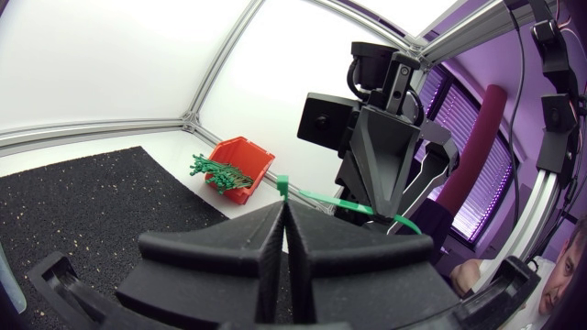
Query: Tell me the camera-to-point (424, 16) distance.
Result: Roughly 17.8 in from the viewpoint.
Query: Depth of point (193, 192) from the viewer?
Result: Somewhere near 18.1 in.
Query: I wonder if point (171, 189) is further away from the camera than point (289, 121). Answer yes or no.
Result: no
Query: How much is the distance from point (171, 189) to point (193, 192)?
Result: About 2.2 in.
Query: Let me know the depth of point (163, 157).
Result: Its depth is about 21.2 in.
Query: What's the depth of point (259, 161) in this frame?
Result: Roughly 27.9 in.
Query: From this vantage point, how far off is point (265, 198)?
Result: Roughly 26.7 in.
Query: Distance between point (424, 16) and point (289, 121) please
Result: My estimate is 25.1 in.
